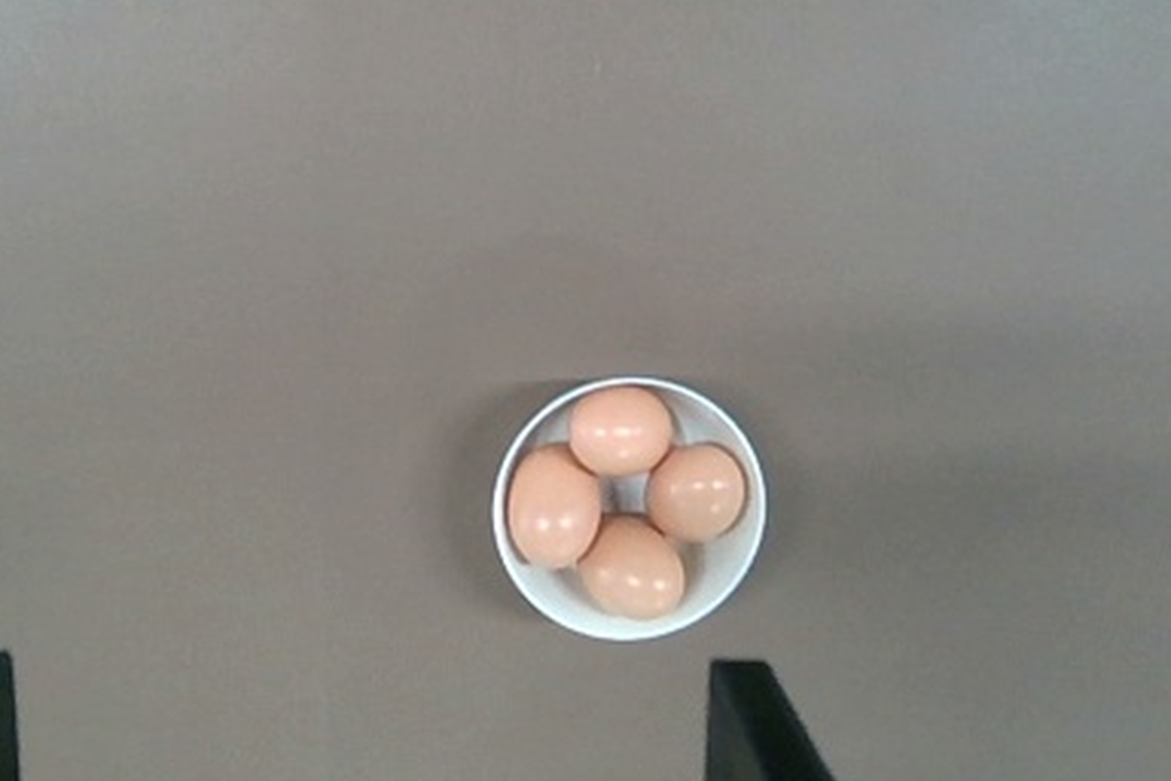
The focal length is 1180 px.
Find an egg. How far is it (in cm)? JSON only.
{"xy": [635, 578], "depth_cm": 50.4}
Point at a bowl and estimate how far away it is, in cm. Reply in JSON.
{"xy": [718, 568], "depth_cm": 52.5}
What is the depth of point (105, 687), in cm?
56.9
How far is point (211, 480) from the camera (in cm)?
55.6
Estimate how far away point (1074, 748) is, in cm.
57.8
